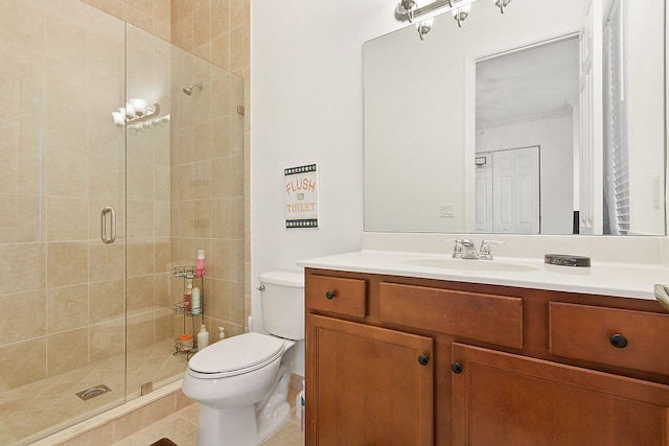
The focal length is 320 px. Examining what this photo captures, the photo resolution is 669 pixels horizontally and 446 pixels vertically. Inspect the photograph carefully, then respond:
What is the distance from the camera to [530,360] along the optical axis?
2.53ft

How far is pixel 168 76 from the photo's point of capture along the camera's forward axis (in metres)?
2.02

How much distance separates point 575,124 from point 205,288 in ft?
6.98

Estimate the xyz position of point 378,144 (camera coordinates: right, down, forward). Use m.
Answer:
(0.22, -0.38, 1.54)

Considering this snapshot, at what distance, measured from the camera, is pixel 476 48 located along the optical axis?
4.35ft

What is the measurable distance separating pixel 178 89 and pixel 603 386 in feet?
7.97

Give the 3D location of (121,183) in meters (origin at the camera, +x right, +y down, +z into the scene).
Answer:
(-1.26, -0.24, 1.87)

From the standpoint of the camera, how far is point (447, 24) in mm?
1389

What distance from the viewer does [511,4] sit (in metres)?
1.25

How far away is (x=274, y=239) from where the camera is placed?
1.96 meters

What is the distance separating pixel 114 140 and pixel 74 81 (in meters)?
0.37

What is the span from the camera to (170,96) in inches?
80.0

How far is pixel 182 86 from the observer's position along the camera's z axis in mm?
2047

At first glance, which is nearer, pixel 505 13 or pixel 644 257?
pixel 644 257

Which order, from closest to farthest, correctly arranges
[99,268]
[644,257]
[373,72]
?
[644,257], [373,72], [99,268]

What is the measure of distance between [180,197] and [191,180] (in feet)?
0.48

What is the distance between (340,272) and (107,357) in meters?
1.61

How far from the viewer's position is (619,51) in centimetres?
107

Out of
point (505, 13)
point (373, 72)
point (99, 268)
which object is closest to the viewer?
point (505, 13)

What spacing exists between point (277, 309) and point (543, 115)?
148 cm

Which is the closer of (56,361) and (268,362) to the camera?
(268,362)

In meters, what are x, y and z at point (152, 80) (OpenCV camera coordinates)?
(-1.13, -0.88, 1.95)
